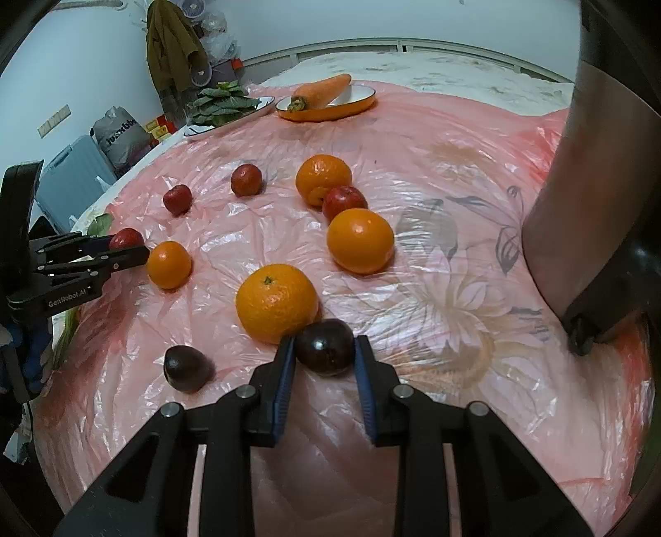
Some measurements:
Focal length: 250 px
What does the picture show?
A black gripper holds a dark, round fruit over a table covered in pink plastic, with oranges and other small fruits scattered around.
Give me the range from the camera to pixel column 477, row 198. Roughly is fine. Tell me briefly.
178 mm from the camera.
What's the distance from my viewpoint to the big orange at column 276, row 302? Roughly is fine. Tell me briefly.
That's 121 mm.
Estimate the distance that separates pixel column 215, row 281 and the big orange at column 276, row 302. Roughly is fine. Tell me briefly.
They're about 73 mm apart.
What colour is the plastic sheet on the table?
Translucent pink.
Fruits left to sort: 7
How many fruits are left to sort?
There are 7 fruits left to sort.
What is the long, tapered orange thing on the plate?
It is a carrot.
